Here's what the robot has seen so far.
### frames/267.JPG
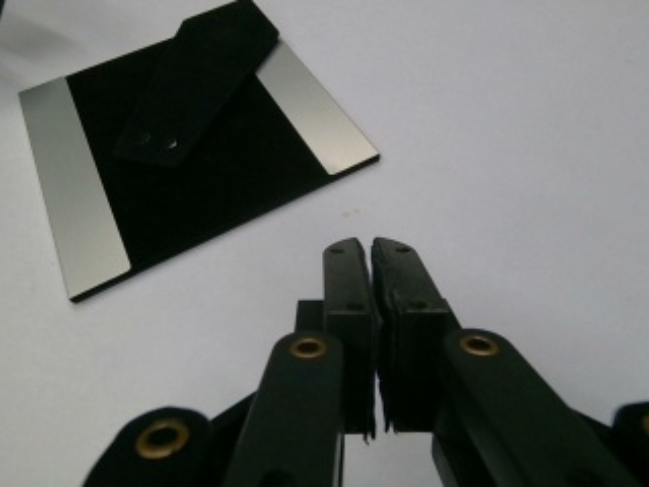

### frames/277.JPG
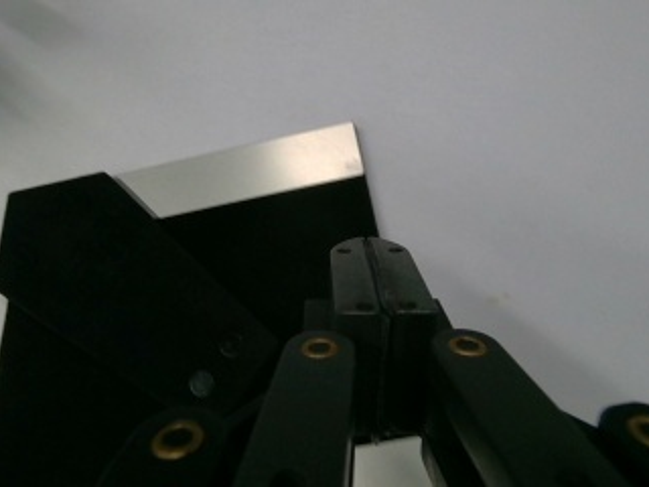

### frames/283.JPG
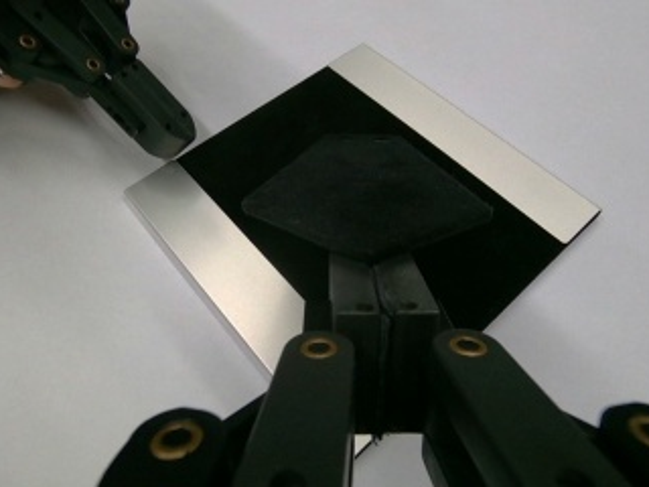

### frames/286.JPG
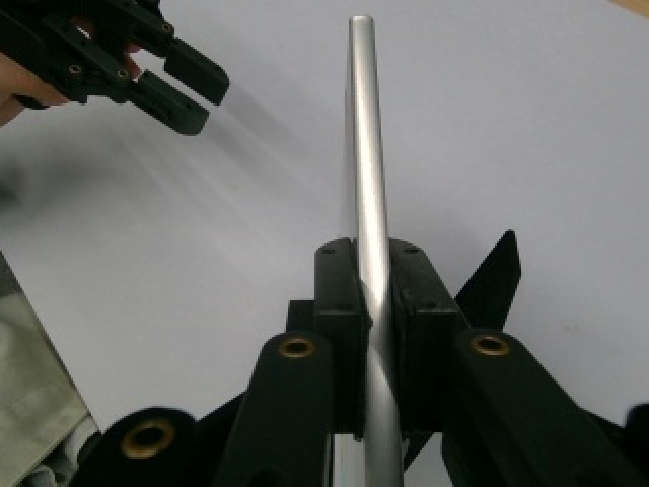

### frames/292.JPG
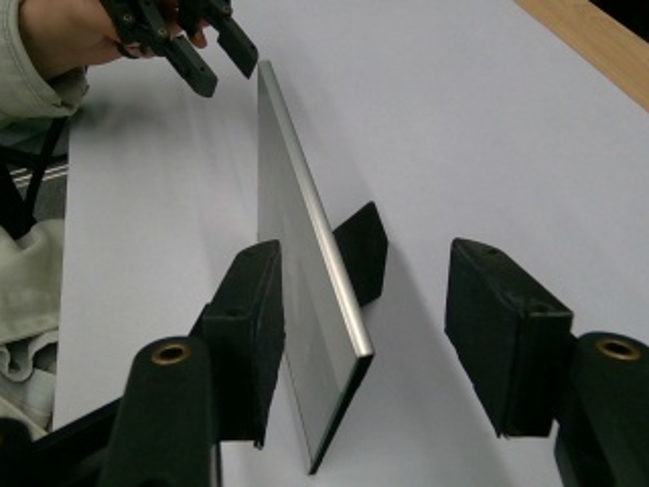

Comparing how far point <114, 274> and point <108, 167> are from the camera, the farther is point <108, 167>.
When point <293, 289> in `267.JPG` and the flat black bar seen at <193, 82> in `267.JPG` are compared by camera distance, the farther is the flat black bar seen at <193, 82> in `267.JPG`.
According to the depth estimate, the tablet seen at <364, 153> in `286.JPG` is 0.106 meters from the camera.
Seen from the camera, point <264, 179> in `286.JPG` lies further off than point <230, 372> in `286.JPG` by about 0.059 meters.
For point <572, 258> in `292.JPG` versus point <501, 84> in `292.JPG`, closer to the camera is point <572, 258> in `292.JPG`.
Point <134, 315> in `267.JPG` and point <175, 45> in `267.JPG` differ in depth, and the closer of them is point <134, 315> in `267.JPG`.
